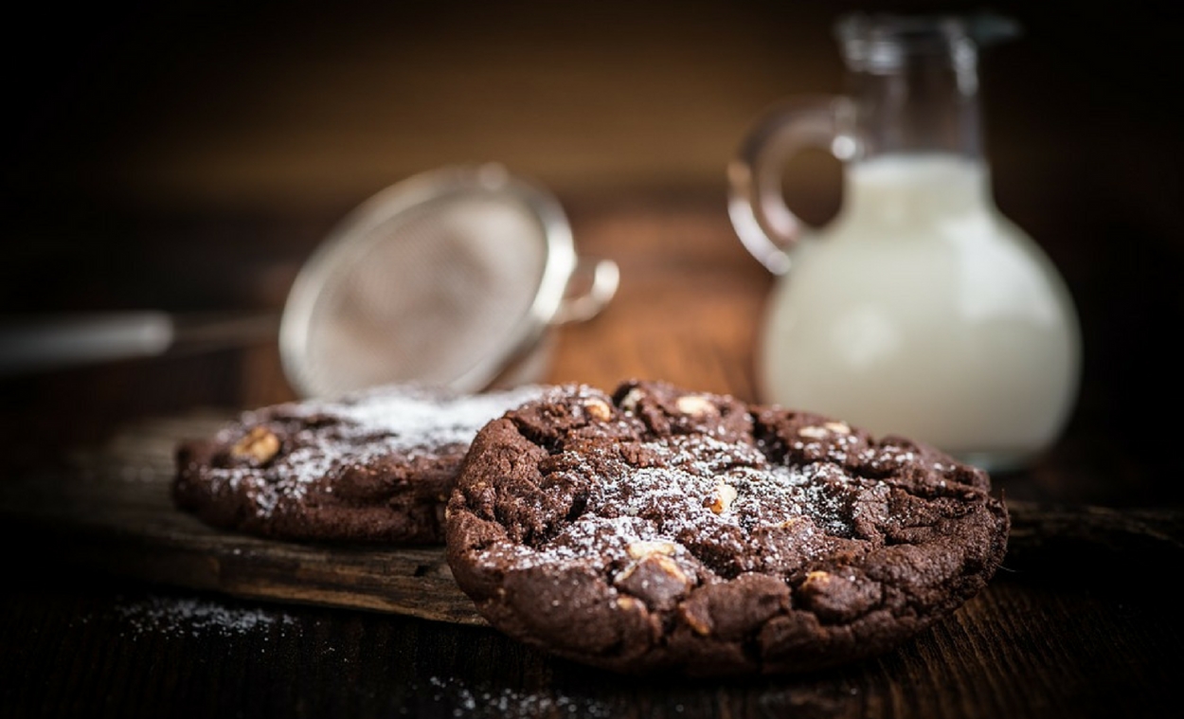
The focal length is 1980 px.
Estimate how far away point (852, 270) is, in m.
0.438
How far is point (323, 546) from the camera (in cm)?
35.5
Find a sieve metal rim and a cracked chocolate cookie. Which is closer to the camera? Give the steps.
Sieve metal rim: pixel (410, 200), depth ≈ 53.9 cm
Cracked chocolate cookie: pixel (711, 533), depth ≈ 32.5 cm
Comparison: 32.5 < 53.9
Closer to the camera: cracked chocolate cookie
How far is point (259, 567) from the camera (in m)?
0.352
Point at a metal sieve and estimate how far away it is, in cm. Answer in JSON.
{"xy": [439, 285], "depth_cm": 51.6}
